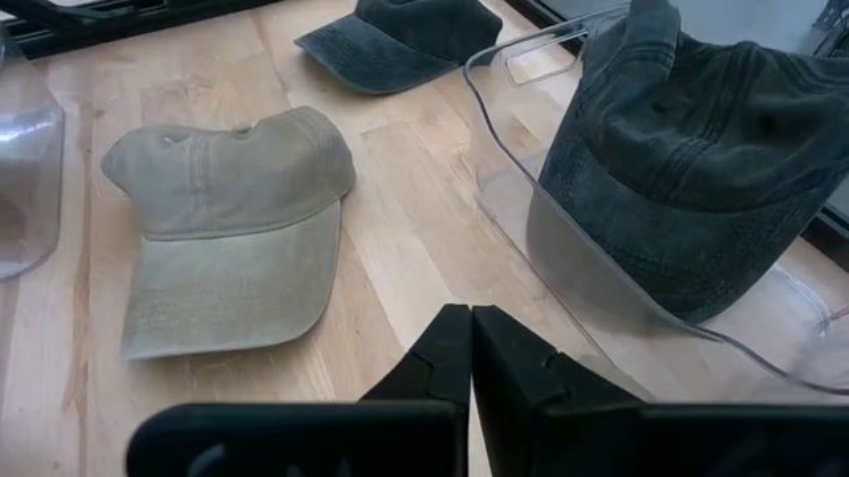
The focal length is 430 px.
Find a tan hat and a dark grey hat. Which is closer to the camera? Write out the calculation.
Tan hat: pixel (234, 191), depth ≈ 26.9 cm
Dark grey hat: pixel (390, 47), depth ≈ 43.6 cm
Compare the depths: 26.9 < 43.6
Closer: tan hat
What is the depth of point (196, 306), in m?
0.244
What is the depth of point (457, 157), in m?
0.376
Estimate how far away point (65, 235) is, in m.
0.339
